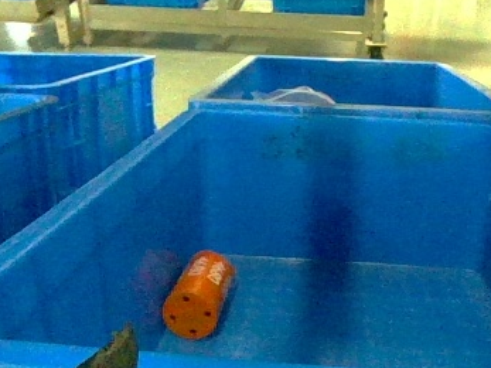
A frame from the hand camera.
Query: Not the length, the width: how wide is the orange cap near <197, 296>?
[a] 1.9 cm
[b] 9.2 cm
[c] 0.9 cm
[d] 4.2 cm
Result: d
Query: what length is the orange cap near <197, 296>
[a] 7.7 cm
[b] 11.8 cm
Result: a
